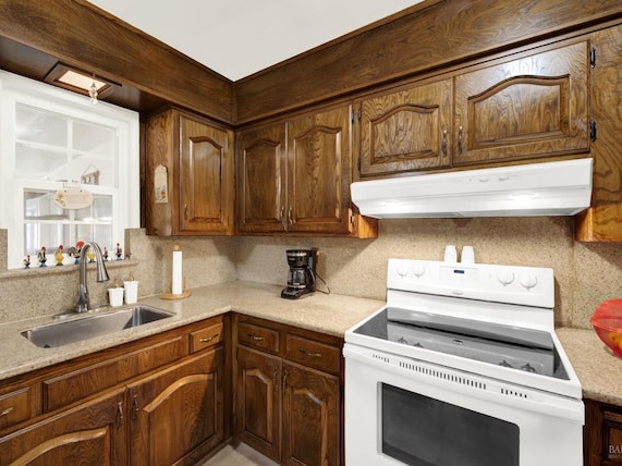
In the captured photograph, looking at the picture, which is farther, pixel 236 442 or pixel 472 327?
pixel 236 442

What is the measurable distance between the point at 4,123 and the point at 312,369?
6.39ft

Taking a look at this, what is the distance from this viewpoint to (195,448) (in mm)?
1616

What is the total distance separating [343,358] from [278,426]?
0.61 m

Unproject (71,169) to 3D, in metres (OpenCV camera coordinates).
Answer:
(-1.39, -0.37, 1.70)

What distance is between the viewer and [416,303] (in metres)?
1.69

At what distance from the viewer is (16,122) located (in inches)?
58.8

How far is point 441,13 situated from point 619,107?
0.83 metres

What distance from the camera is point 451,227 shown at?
1.71 metres

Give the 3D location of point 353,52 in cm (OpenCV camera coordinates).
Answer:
(23, -101, 170)

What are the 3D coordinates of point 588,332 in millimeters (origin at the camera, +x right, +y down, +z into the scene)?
(1219, 439, 1388)

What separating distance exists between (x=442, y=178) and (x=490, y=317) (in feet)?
2.46

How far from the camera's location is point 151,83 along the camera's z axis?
1.69 m

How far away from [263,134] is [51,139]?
1218 millimetres

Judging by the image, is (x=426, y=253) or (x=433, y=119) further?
(x=426, y=253)

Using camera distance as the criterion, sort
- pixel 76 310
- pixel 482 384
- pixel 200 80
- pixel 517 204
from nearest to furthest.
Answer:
pixel 482 384 → pixel 517 204 → pixel 76 310 → pixel 200 80

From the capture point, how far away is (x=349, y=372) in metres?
1.34

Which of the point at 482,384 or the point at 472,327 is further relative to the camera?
the point at 472,327

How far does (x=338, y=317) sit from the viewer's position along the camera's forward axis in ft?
5.21

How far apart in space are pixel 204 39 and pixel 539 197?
6.10 feet

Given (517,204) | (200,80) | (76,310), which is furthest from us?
(200,80)

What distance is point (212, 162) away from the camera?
82.5 inches

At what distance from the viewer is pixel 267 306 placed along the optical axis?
1.78 m
